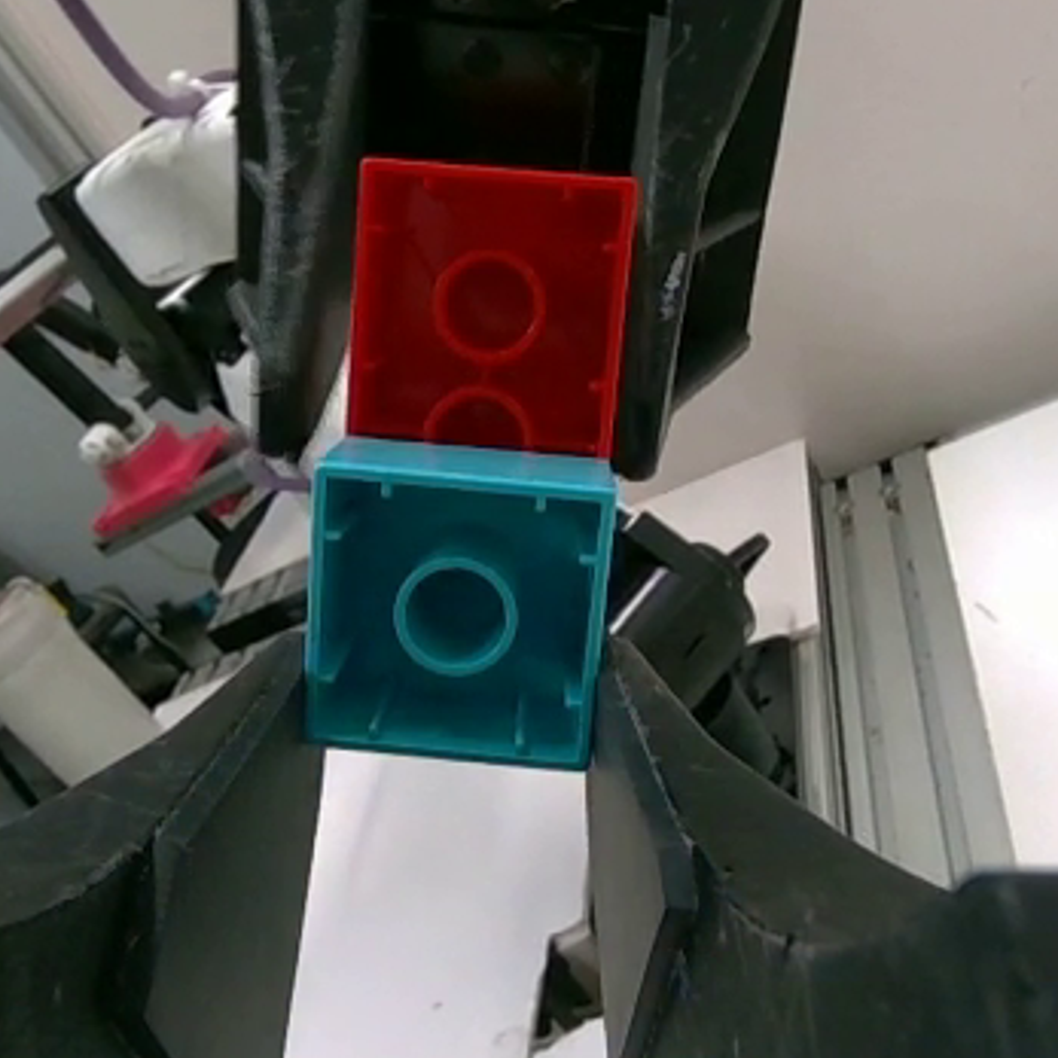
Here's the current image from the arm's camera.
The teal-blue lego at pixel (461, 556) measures 3.1cm across.
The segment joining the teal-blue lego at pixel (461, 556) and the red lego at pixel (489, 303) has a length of 3.2cm.
